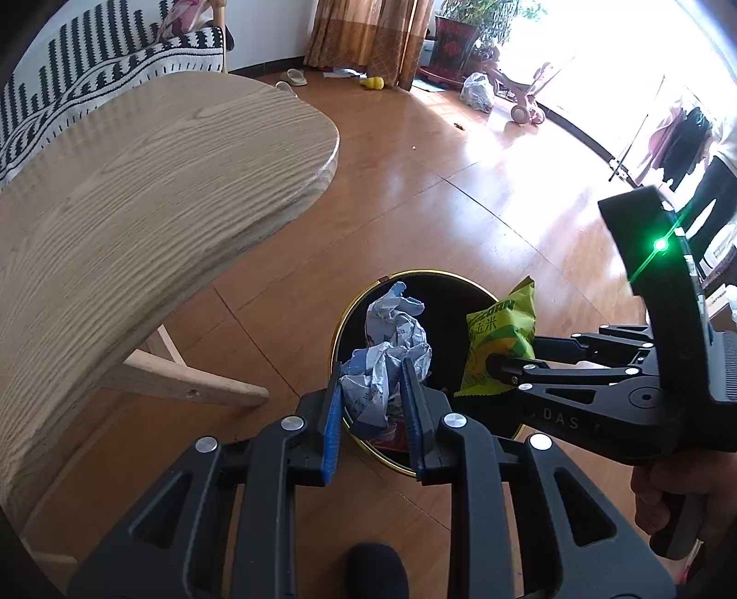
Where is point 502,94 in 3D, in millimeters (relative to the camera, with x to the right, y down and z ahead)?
(1225, -1875, 1872)

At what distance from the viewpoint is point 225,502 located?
52 mm

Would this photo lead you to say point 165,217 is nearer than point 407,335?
Yes

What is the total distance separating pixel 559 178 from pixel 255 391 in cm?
165.0

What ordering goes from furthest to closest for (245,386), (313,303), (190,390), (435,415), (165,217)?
(313,303), (245,386), (190,390), (165,217), (435,415)

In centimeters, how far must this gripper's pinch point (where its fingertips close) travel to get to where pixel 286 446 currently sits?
6.8

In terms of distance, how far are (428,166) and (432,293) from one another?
2.464 feet

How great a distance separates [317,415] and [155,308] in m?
0.075

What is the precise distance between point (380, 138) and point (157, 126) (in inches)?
39.59

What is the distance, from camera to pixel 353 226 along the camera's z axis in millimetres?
723

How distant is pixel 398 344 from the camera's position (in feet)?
0.466

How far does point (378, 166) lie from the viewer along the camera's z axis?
0.889 m

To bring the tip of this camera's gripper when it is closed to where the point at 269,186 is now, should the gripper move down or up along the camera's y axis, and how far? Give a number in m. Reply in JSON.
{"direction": "up", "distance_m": 0.089}

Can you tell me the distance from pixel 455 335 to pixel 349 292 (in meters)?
0.273

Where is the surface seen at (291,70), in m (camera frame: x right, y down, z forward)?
(-0.493, -1.447, 1.311)

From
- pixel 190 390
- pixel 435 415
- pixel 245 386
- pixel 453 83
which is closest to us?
pixel 435 415

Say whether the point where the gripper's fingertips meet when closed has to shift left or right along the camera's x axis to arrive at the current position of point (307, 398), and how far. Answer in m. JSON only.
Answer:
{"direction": "left", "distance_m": 0.021}

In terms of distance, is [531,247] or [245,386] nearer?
[245,386]

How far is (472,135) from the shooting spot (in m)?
1.204

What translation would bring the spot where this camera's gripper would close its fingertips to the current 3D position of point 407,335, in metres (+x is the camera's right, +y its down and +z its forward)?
(0.020, -0.015, 0.017)

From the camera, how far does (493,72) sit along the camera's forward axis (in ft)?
4.926

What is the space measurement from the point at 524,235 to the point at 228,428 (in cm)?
98.2

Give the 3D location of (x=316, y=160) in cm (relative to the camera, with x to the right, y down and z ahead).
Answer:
(-2.9, -7.5, 13.8)

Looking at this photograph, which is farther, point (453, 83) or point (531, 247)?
point (453, 83)

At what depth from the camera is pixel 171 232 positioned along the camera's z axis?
0.333ft

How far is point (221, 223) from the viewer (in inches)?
4.22

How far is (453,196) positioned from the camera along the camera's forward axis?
0.863 meters
